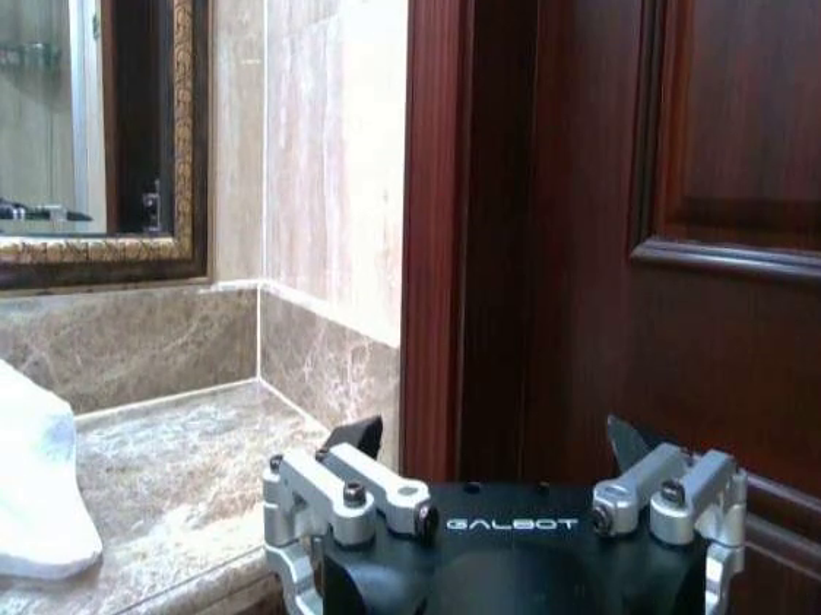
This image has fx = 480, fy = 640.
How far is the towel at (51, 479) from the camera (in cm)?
40.0
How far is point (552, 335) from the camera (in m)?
0.521
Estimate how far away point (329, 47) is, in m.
0.642
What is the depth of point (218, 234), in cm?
73.4
